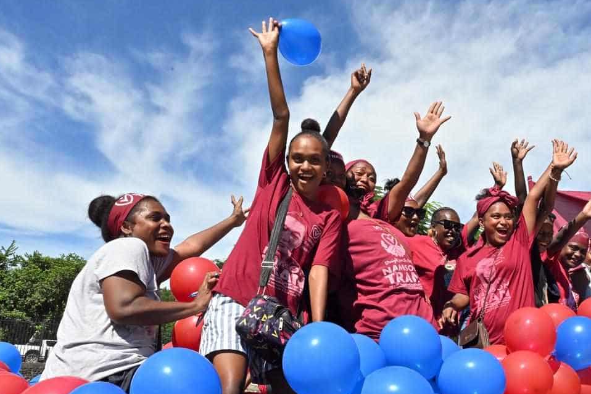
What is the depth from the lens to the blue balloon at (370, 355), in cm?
237.7
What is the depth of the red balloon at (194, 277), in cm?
343.0
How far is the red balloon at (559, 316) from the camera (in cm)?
313.5
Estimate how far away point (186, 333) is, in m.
3.21
